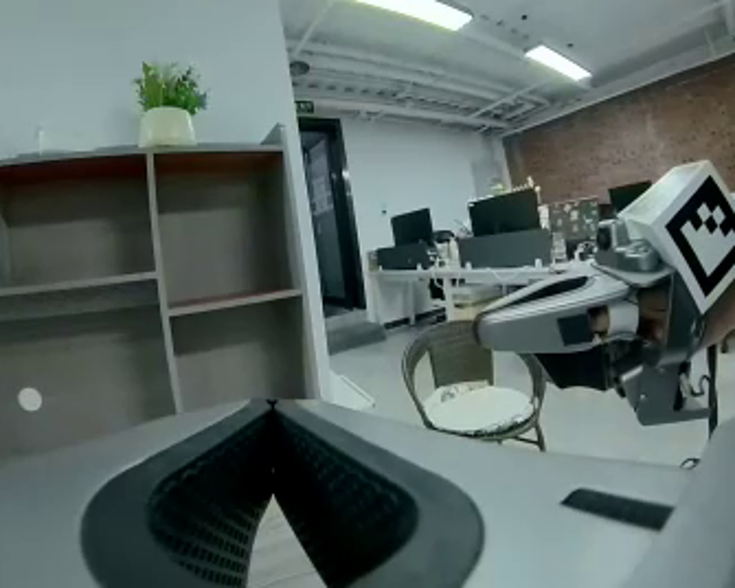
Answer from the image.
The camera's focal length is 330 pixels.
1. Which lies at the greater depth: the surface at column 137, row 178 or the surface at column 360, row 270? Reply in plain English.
Of the surface at column 137, row 178 and the surface at column 360, row 270, the more remote from the camera is the surface at column 360, row 270.
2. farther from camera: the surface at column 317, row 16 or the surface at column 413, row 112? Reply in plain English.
Out of the surface at column 317, row 16 and the surface at column 413, row 112, the one further from the camera is the surface at column 413, row 112.
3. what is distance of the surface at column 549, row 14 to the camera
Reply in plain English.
Looking through the camera, the surface at column 549, row 14 is about 2.66 meters away.
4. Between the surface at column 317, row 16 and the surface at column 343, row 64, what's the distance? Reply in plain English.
distance from the surface at column 317, row 16 to the surface at column 343, row 64 is roughly 0.80 meters
